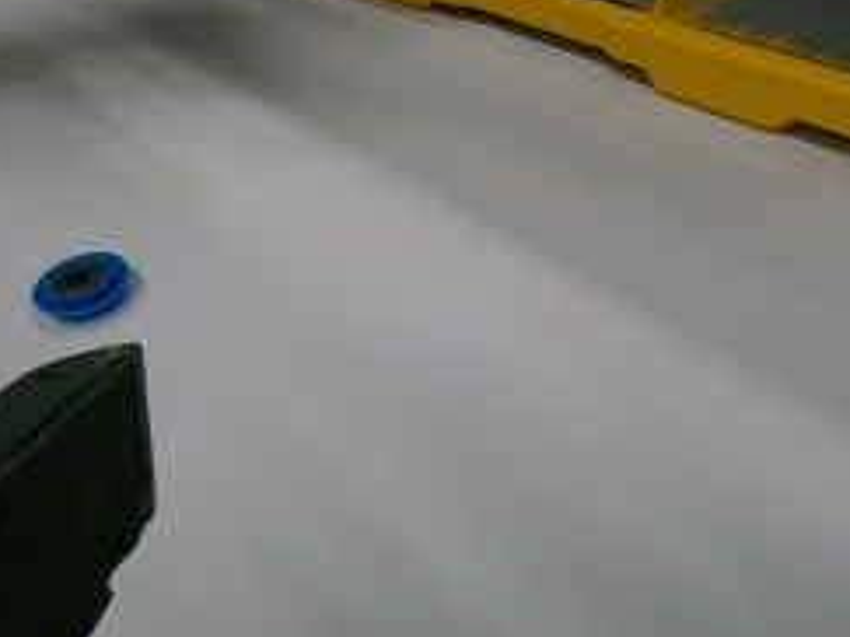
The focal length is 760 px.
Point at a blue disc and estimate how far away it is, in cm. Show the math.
Location: (82, 288)
Opposite edges: (38, 309), (129, 264)
Size in pixels = sqrt((129 - 38)^2 + (309 - 264)^2) = 102 px
True size: about 2.9 cm
Distance = focal length * true size / size in pixels = 760 * 2.9 / 102 = 21.6 cm
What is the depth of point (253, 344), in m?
0.22
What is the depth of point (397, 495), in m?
0.18
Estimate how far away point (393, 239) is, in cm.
25.2
